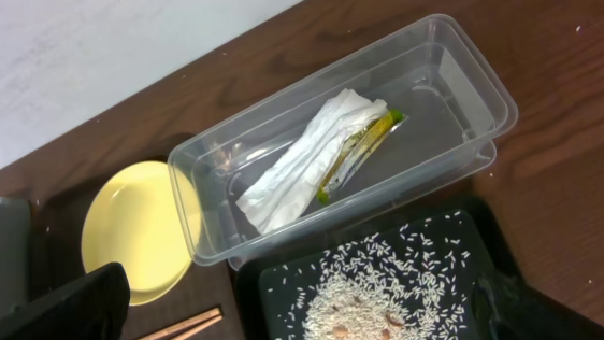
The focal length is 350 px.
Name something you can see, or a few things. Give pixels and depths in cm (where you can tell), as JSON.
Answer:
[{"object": "clear tub", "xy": [460, 78]}, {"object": "rice", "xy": [369, 309], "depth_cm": 36.7}, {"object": "yellow-green packet", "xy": [361, 151], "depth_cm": 39.0}]

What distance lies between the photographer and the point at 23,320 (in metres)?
0.067

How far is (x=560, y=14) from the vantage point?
0.398 metres

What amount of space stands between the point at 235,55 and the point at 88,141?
0.275 m

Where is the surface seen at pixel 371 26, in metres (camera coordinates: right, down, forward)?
(0.092, -0.191, 0.462)

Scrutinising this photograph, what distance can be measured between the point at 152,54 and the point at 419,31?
36.6cm

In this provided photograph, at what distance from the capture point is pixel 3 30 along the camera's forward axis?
0.387m

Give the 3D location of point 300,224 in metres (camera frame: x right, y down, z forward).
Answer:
(-0.002, 0.051, 0.331)

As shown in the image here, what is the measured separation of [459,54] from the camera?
0.323m

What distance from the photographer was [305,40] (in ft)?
1.588

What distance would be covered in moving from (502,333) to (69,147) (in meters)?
0.641

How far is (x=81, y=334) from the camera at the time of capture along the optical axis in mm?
82

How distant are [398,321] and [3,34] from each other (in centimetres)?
54.0

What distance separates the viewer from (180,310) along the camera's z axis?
1.399 feet

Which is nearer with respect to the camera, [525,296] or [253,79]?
[525,296]

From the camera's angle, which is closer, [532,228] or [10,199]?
[532,228]

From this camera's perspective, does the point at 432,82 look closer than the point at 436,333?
No

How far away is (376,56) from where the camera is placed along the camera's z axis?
34.7cm
